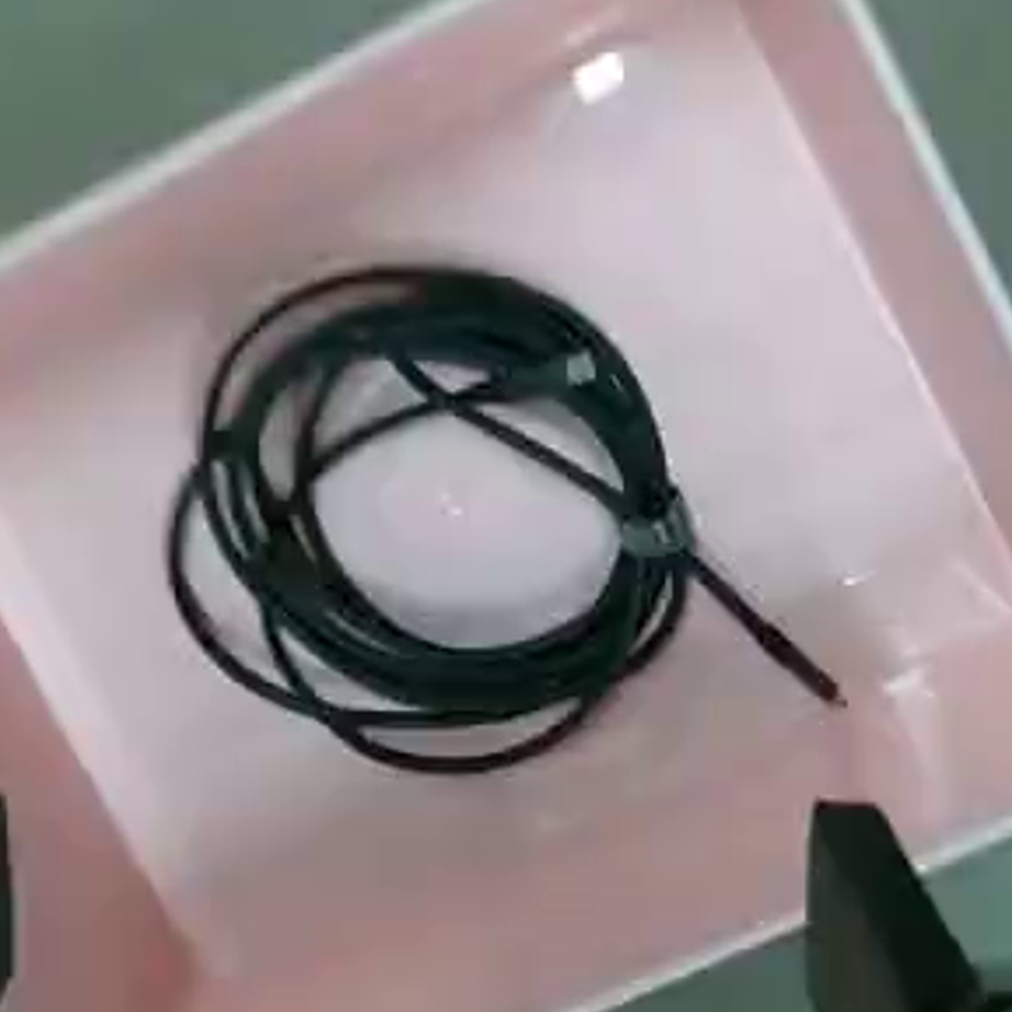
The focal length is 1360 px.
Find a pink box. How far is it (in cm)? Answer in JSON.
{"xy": [660, 117], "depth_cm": 41.5}
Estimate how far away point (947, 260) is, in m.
0.337
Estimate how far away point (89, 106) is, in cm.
42.8
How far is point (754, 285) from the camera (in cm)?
41.8
